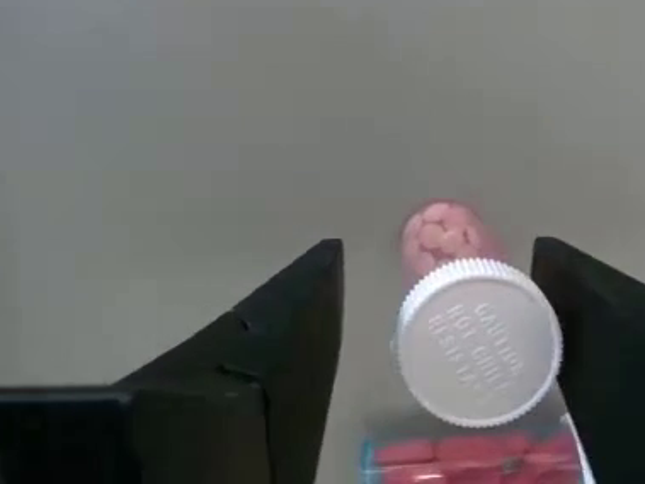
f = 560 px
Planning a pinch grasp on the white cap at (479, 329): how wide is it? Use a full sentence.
Side to side, the width of the white cap at (479, 329) is about 0.024 m.
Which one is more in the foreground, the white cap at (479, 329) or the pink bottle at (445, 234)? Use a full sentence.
Of the white cap at (479, 329) and the pink bottle at (445, 234), the camera is closer to the white cap.
